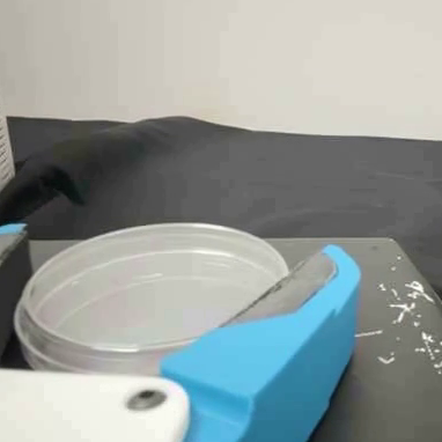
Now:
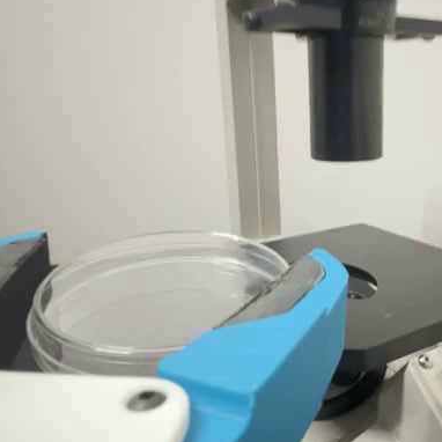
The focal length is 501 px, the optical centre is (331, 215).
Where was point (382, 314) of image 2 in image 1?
out of view
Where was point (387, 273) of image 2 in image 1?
out of view
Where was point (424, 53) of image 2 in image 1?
out of view
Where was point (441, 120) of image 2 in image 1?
out of view
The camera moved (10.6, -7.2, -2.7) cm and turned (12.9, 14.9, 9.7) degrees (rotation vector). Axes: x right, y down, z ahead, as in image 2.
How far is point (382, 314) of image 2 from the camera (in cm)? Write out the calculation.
In image 1: out of view, so can't triangulate
Estimated depth ≈ 28.0 cm
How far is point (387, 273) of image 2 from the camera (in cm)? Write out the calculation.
In image 1: out of view, so can't triangulate
Estimated depth ≈ 34.1 cm
